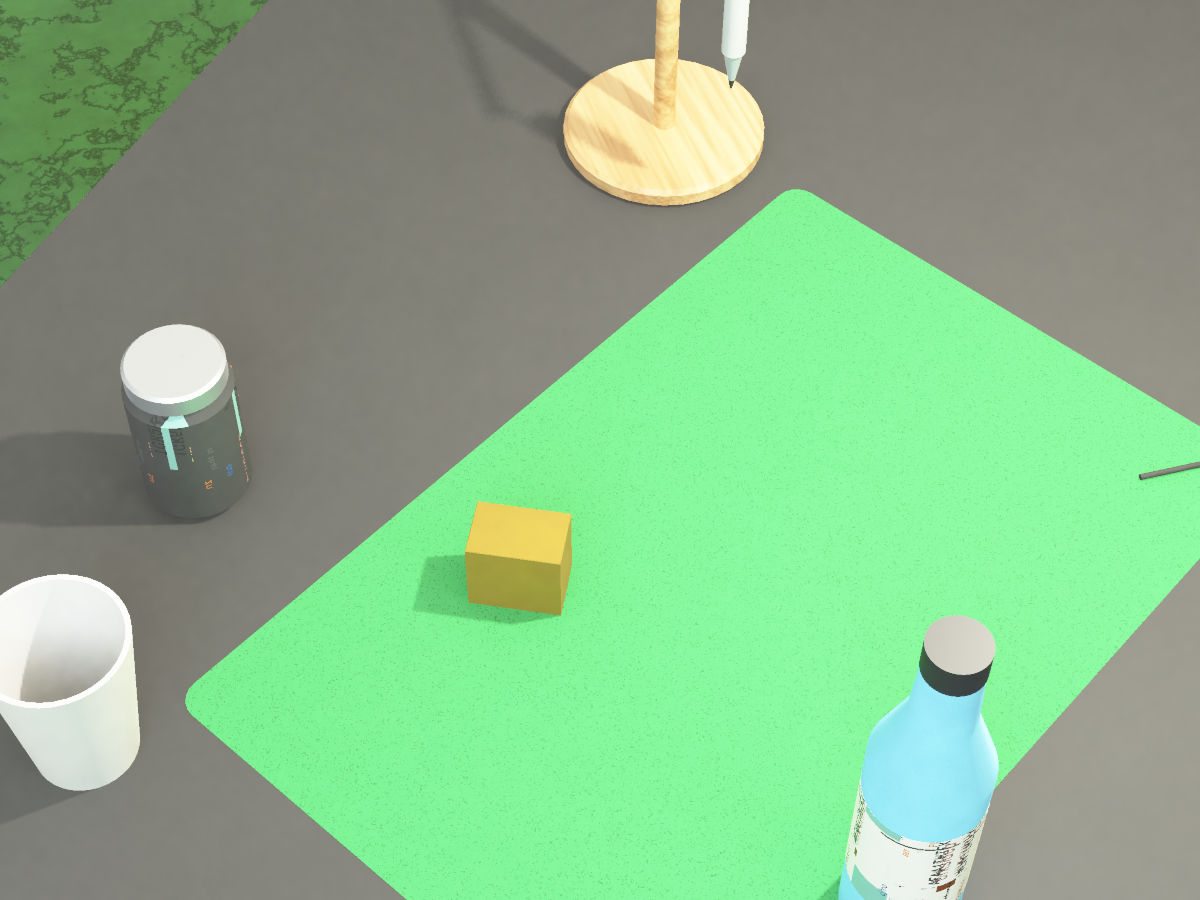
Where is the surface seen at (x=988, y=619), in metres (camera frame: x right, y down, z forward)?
(0.215, 0.094, 1.192)

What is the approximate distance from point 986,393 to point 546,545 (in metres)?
0.305

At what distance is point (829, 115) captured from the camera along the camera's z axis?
144.8 centimetres

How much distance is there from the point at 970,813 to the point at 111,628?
1.449 feet

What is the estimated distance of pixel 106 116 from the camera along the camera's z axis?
263.4 cm

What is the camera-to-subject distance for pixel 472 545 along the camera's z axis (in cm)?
116.2

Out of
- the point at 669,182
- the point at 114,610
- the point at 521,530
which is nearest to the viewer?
the point at 114,610

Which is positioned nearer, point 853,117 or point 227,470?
point 227,470

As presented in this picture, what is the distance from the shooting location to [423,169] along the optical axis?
1414mm

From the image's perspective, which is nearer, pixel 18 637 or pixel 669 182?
pixel 18 637

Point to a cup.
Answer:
[62,662]

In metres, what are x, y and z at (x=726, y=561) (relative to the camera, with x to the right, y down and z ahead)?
(0.071, 0.063, 1.216)

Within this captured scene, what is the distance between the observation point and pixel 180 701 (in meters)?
1.157

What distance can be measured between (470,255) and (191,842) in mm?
435

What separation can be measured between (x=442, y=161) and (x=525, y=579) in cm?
36.5

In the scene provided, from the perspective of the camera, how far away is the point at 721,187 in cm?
139.3

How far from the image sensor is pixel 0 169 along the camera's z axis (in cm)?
257.5

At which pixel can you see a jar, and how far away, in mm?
(185, 421), 1164 mm

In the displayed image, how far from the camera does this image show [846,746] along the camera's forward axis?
1.141m
